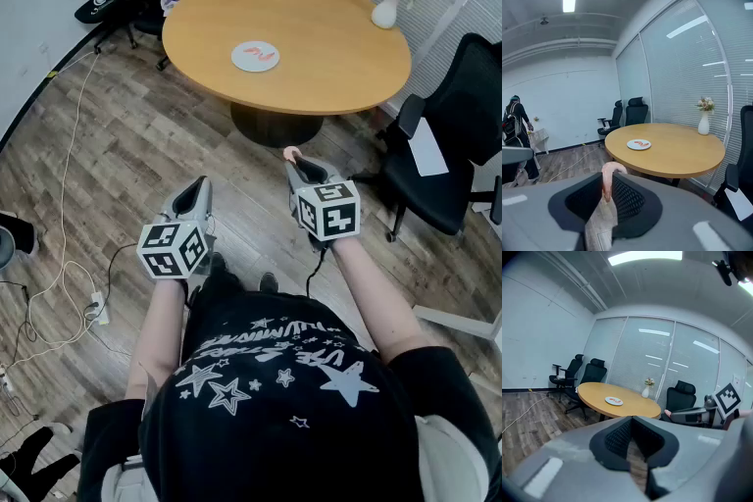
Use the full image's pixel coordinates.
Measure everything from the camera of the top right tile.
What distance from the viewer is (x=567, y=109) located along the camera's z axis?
1.825m

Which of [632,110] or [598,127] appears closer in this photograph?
[632,110]

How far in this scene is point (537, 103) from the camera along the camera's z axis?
141.3 centimetres

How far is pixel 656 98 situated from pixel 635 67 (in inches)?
30.53

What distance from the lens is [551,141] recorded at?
5.504 feet

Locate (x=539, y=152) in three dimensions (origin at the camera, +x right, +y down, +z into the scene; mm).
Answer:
(-2314, 721, 1488)

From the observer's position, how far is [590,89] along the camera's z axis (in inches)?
79.77

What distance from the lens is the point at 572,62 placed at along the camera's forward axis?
5.610 ft

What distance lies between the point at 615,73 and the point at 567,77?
1.295 meters

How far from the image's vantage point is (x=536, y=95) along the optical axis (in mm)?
1372

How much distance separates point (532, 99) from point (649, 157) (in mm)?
2750

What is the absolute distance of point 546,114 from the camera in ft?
5.121

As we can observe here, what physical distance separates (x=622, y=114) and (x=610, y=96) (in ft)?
1.950

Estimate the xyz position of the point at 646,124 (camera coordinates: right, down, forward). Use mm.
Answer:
(259, -16, 1162)

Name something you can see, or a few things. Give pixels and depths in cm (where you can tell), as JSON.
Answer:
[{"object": "person", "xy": [522, 112]}, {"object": "plate", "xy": [638, 144], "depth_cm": 54.6}, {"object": "white vase", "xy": [703, 122]}]

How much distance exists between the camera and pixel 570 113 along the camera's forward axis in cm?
187.2
